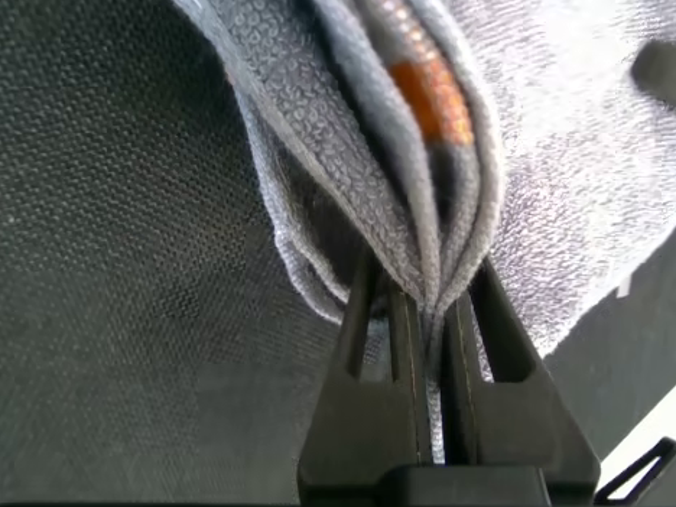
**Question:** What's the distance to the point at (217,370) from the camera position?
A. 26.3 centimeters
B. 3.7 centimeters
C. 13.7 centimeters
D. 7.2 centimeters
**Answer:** C

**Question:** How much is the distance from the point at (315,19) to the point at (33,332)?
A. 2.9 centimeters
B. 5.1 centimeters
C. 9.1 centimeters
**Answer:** C

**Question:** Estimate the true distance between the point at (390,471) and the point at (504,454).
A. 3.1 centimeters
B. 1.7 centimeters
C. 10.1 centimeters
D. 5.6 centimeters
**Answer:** B

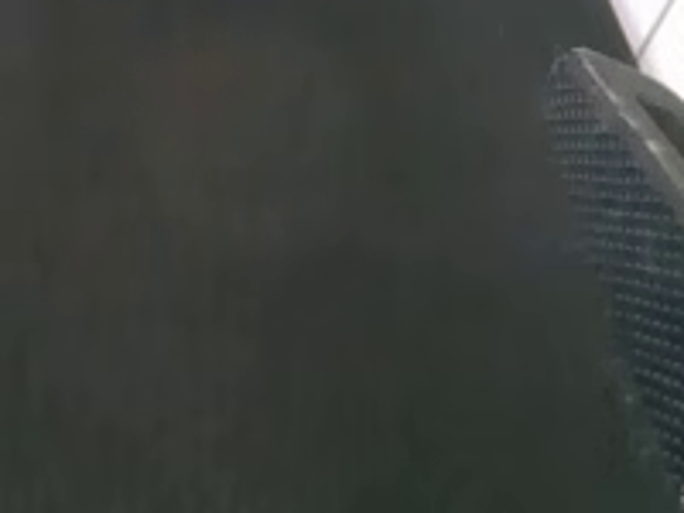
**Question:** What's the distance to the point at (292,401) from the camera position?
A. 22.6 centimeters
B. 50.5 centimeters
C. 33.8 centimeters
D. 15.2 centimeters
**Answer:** C

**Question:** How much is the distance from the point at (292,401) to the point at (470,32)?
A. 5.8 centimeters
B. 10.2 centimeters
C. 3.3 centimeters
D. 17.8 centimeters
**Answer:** D

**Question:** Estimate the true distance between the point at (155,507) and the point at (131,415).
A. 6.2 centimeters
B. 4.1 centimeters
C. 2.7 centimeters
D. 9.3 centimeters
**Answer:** C

